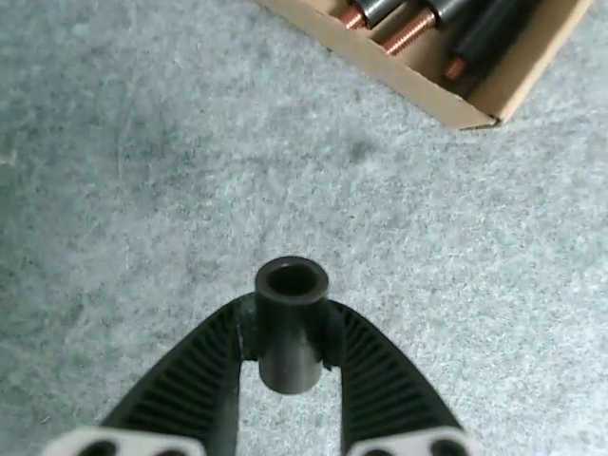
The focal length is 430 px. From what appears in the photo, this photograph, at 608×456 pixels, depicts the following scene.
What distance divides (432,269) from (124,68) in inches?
7.15

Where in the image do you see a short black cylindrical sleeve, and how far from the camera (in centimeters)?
(290, 332), 10.6 centimeters

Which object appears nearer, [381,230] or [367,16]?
[367,16]

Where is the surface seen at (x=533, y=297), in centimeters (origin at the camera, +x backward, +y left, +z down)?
(-22.5, -11.4, 3.6)

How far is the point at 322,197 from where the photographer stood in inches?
8.57

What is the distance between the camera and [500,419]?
0.238 meters

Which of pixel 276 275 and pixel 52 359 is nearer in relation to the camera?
pixel 276 275

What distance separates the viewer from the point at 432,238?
0.220m

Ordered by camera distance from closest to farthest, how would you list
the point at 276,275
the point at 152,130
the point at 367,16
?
the point at 276,275 < the point at 367,16 < the point at 152,130

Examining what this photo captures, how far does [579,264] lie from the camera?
0.221 metres

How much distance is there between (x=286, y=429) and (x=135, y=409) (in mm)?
180

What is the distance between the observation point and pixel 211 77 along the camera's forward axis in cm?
20.7

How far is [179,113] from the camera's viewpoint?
0.690 feet

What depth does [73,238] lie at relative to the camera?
221 mm

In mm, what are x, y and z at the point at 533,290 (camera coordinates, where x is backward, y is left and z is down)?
(-224, -114, 32)

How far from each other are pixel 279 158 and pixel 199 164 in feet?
0.133

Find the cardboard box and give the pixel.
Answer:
(418, 81)

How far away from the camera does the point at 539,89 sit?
0.681 ft

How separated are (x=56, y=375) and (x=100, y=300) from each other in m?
0.051
